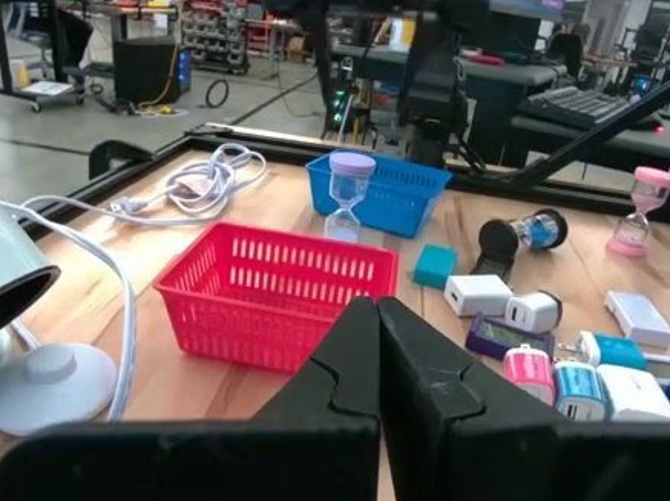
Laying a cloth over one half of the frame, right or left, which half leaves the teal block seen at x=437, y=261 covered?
Right.
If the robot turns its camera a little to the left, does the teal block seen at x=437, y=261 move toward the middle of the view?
No.
